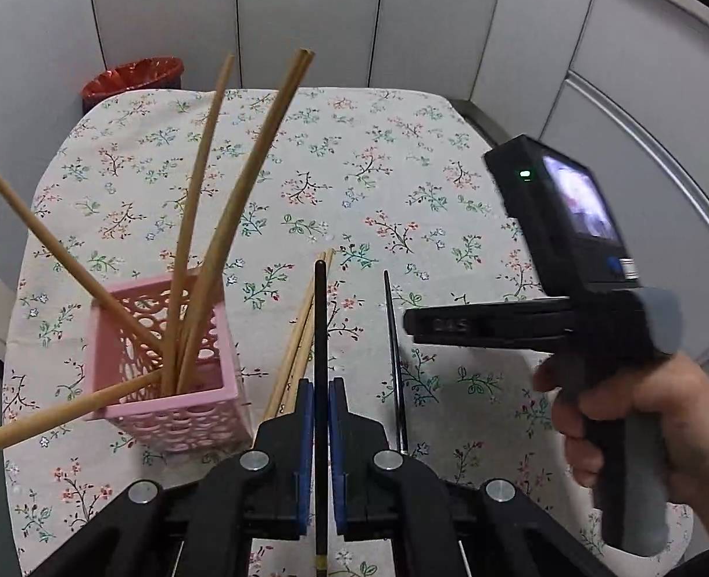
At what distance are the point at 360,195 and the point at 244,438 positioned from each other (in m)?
0.268

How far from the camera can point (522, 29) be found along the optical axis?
780 mm

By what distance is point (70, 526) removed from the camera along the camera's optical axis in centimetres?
14.7

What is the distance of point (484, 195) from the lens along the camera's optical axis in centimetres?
40.9

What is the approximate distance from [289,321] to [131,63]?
2.984ft

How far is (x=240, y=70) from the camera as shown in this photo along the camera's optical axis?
34.15 inches

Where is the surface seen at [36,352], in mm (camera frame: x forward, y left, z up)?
(215, 274, -53)

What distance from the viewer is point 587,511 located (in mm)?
202

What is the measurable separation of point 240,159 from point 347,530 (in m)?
0.406

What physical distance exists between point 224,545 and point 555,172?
18.3 centimetres

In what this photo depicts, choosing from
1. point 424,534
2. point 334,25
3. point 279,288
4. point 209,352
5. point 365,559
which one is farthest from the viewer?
point 334,25

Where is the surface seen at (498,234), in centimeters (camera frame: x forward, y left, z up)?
(37.1, -16.0, 6.0)

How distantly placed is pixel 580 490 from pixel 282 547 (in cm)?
23.4

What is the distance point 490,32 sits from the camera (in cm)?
91.7

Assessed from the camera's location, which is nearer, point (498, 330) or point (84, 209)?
point (498, 330)

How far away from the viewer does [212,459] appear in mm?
205

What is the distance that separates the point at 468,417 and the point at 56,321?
0.359 meters

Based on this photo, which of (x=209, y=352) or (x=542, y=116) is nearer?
(x=209, y=352)

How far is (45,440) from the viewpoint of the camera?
0.179 metres

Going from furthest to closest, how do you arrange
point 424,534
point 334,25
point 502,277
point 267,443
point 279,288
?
point 334,25 > point 502,277 > point 279,288 > point 267,443 > point 424,534

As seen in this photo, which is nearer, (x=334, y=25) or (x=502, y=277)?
(x=502, y=277)

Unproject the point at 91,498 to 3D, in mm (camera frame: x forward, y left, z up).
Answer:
(166, 180, -146)

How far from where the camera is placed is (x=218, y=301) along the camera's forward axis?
165 mm
